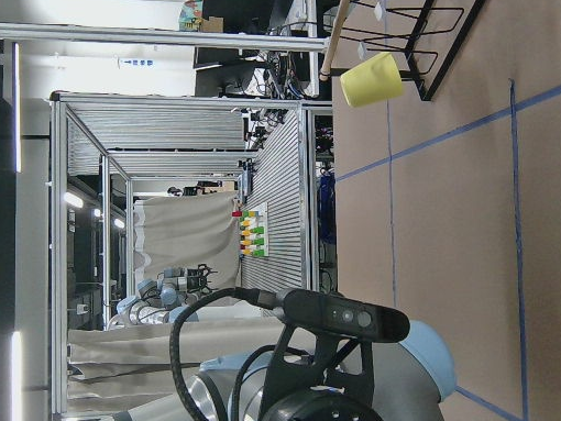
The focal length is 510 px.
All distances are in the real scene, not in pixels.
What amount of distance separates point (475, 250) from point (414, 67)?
0.36 metres

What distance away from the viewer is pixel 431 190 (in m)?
0.87

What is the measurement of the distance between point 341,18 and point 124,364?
5.301 ft

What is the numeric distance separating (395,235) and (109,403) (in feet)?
4.59

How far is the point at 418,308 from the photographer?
0.93 m

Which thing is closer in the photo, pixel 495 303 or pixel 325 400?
pixel 325 400

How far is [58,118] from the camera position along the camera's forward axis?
208.3cm

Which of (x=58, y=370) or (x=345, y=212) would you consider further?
(x=58, y=370)

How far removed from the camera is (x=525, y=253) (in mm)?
631

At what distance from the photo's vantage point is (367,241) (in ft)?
3.89

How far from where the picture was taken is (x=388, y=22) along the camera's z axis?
103.7cm

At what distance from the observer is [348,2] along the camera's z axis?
754 millimetres

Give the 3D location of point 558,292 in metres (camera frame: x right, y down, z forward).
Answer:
(0.315, 0.094, 0.576)

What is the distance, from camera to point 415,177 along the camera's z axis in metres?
0.93

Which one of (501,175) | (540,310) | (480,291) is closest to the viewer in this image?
(540,310)

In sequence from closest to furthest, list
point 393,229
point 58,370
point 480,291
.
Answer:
point 480,291, point 393,229, point 58,370

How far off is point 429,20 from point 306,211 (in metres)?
1.35

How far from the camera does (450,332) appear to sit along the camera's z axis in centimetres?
81.4

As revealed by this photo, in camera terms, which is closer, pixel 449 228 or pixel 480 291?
pixel 480 291

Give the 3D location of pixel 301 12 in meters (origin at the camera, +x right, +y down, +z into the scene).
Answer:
(0.093, -0.856, 2.211)

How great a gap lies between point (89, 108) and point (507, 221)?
201.7 centimetres

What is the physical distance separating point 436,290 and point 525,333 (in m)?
0.23

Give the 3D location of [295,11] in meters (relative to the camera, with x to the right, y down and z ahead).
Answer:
(0.066, -0.886, 2.274)
